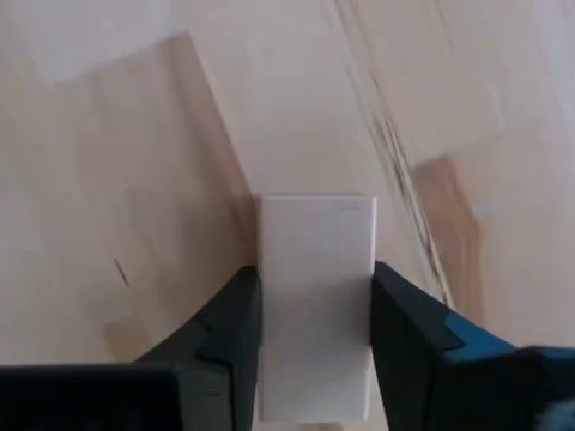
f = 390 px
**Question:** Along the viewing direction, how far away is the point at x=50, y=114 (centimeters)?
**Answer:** Depth: 9.9 cm.

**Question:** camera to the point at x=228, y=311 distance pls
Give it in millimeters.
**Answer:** Maybe 77 mm.

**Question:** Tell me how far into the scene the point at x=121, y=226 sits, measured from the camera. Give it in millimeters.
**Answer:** Estimated at 104 mm.

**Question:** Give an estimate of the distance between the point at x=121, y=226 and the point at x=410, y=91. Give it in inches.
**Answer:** roughly 3.3 in

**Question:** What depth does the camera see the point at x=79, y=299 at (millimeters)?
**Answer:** Estimated at 106 mm.

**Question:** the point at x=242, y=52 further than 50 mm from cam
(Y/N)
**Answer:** Y

